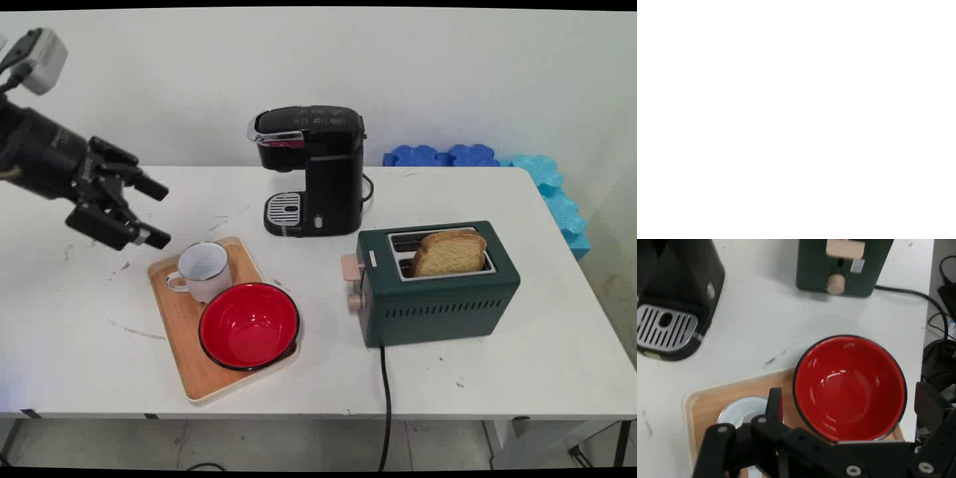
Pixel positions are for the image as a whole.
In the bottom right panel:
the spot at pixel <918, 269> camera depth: 22.2 inches
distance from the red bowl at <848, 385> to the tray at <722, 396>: 7.7 inches
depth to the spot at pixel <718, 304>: 20.7 inches
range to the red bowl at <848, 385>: 18.1 inches
